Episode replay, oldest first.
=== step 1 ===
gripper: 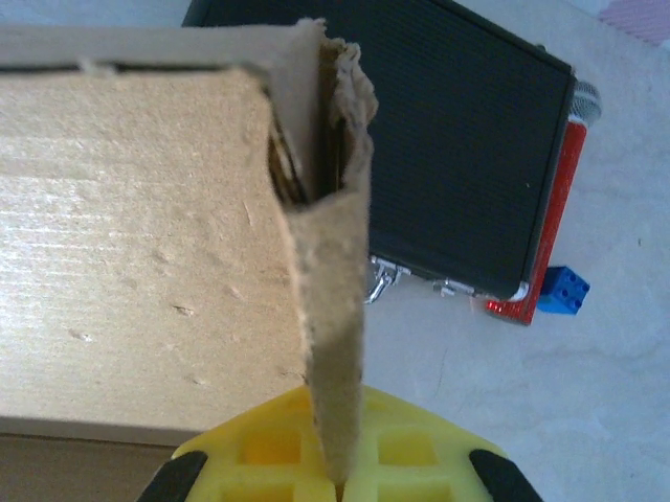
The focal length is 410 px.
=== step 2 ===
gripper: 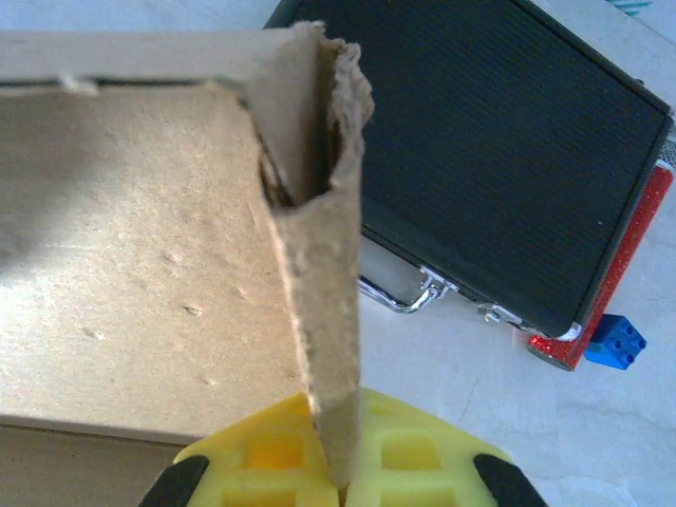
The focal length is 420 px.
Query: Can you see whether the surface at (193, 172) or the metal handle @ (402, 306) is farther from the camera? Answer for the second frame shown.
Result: The metal handle @ (402, 306) lies farther out.
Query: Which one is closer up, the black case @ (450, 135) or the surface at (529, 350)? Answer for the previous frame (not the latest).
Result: That would be the black case @ (450, 135).
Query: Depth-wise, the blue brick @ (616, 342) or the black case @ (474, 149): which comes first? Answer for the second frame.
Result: The black case.
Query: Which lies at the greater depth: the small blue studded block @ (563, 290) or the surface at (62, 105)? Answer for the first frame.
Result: The small blue studded block @ (563, 290), by depth.
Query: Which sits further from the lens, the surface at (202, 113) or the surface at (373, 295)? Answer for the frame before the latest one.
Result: The farther one is the surface at (373, 295).
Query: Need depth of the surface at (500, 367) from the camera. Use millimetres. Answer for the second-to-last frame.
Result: Estimated at 376 millimeters.
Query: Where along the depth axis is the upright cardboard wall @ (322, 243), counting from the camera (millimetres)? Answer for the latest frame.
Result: Maybe 48 millimeters.
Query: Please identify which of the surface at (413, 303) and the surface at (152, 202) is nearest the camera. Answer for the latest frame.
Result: The nearer one is the surface at (152, 202).
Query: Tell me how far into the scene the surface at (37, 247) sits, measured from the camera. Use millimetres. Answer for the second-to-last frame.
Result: The camera is 87 millimeters from the surface at (37, 247).
